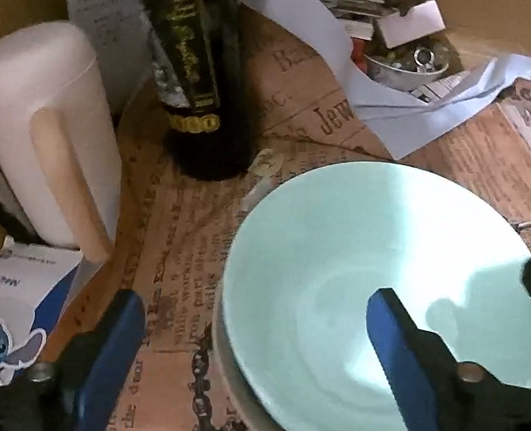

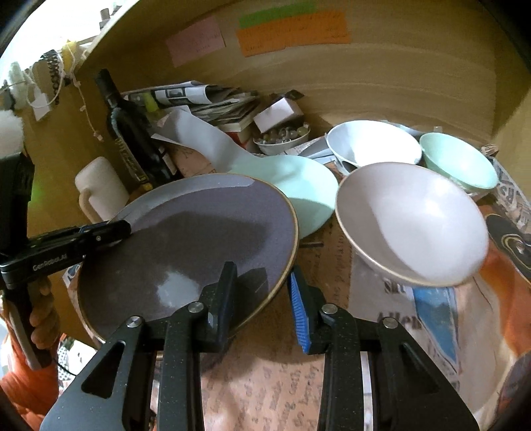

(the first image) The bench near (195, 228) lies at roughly 26.9 centimeters from the camera.
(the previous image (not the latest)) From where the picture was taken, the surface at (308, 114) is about 30.1 centimeters away.
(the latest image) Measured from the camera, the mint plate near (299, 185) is 28.2 centimeters away.
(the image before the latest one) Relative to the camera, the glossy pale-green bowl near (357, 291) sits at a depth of 18.5 centimeters.
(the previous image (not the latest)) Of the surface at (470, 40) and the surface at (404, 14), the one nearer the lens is the surface at (404, 14).
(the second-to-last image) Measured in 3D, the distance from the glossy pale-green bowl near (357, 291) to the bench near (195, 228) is 13.1 centimeters.
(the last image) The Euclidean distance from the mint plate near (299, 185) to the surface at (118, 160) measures 36.8 centimeters.
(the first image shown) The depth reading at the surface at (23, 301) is 19.5 centimeters.
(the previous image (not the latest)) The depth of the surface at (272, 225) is 16.7 centimeters.
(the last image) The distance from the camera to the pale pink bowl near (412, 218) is 18.1 centimeters.
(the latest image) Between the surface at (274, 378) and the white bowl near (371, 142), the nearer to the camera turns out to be the surface at (274, 378).
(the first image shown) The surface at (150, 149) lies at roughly 29.7 centimeters from the camera.
